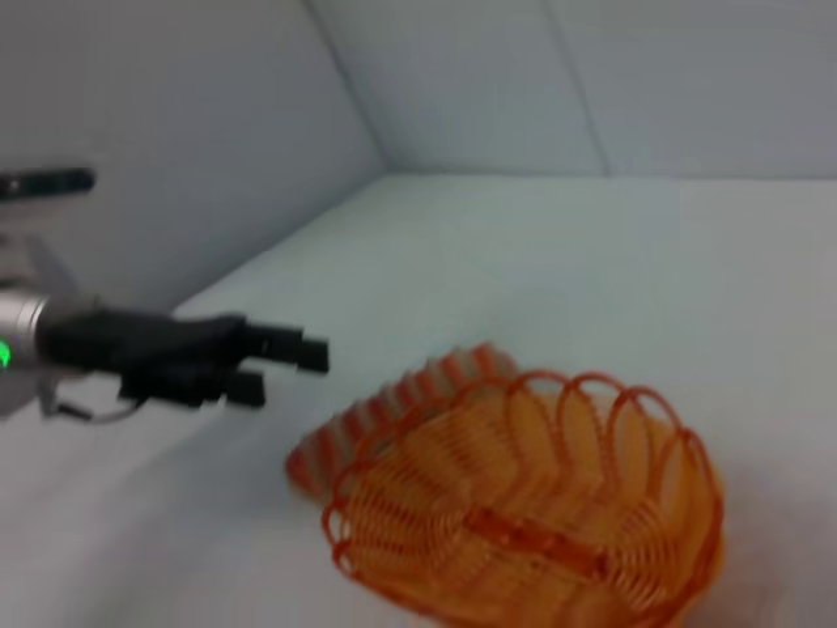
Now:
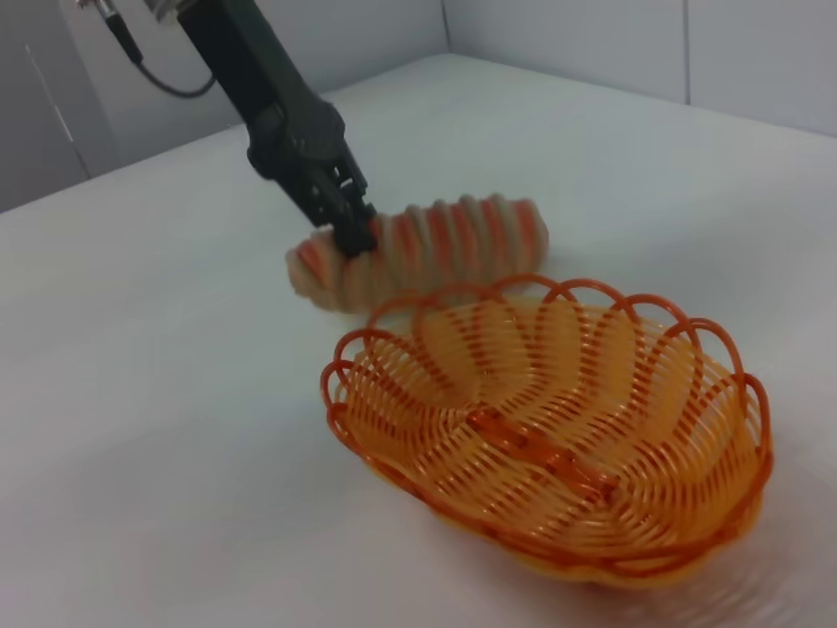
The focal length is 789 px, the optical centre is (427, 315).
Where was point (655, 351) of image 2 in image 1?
[610, 422]
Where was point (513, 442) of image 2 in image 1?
[509, 535]
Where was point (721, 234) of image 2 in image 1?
[657, 291]
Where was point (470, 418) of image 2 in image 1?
[466, 520]
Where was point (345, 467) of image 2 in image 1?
[365, 598]
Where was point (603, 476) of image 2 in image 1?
[595, 549]
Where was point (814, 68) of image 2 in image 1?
[703, 121]
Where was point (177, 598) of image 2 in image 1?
out of view
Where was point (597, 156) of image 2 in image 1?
[535, 241]
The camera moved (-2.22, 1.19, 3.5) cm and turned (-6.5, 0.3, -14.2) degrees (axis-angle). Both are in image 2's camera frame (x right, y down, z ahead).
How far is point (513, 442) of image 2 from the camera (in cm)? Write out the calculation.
Same point in image 1: (509, 535)
Lens distortion: small
Without the rotation = (509, 535) rotated by (6.5, -0.3, 14.2) degrees = (459, 454)
Shift in x = 459 - 513 = -54 px
Pixels from centre = 459 - 427 = 32 px
Depth = (focal length * move right - pixels from centre * move ahead) / shift = (789 * (-2.22) - 32 * 3.5) / (-54) = (-1751.58 - 112) / (-54) = -1863.58 / (-54) = 34.5 cm
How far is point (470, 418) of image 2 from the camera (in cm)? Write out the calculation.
Same point in image 1: (466, 520)
Lens distortion: small
Without the rotation = (466, 520) rotated by (6.5, -0.3, 14.2) degrees = (422, 430)
Shift in x = 422 - 470 = -48 px
Pixels from centre = 422 - 427 = -5 px
Depth = (focal length * move right - pixels from centre * move ahead) / shift = (789 * (-2.22) - (-5) * 3.5) / (-48) = (-1751.58 - (-17.5)) / (-48) = -1734.08 / (-48) = 36.1 cm
